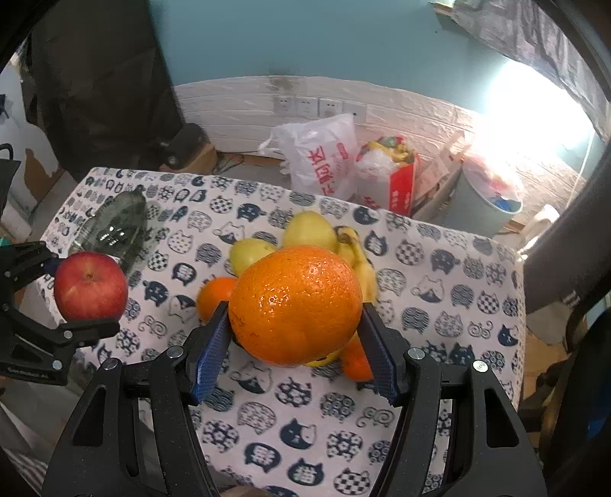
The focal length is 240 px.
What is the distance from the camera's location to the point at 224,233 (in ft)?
1.162

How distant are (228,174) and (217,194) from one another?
0.696m

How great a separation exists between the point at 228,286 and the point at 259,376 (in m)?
0.114

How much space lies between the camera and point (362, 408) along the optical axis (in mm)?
216

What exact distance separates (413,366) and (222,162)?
1166 mm

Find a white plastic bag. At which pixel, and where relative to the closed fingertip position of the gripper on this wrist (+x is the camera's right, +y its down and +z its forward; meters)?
(320, 156), offset (0.080, -0.327, 0.584)

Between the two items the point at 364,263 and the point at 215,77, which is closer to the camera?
the point at 364,263

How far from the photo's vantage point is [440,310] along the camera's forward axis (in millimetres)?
271

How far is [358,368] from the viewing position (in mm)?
215

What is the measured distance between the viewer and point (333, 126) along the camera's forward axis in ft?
2.259

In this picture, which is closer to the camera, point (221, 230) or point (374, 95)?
point (221, 230)

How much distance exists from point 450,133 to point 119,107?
3.959 feet

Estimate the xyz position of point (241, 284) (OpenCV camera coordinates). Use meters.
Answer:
(-0.023, 0.016, 0.100)

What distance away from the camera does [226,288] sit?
0.824ft

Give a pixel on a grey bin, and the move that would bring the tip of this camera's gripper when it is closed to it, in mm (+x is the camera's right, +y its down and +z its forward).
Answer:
(485, 202), offset (522, -160, 355)

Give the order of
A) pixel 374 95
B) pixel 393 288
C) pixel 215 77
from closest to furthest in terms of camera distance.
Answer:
pixel 393 288 < pixel 374 95 < pixel 215 77

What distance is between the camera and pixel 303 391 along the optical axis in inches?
9.20

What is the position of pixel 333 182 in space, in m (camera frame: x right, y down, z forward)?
(0.129, -0.222, 0.772)

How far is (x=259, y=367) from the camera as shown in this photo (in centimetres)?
25.6
